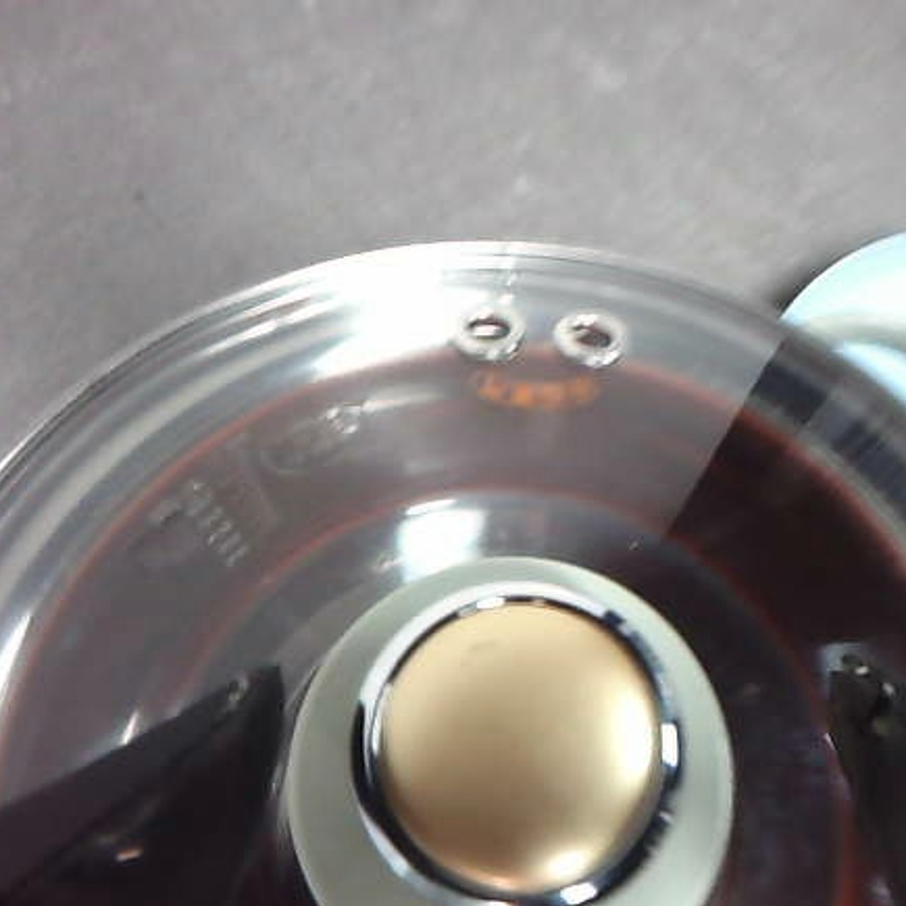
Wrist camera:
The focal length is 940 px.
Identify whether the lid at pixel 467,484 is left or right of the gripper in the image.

left

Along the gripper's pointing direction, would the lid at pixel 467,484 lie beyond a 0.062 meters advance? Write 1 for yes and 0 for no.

1

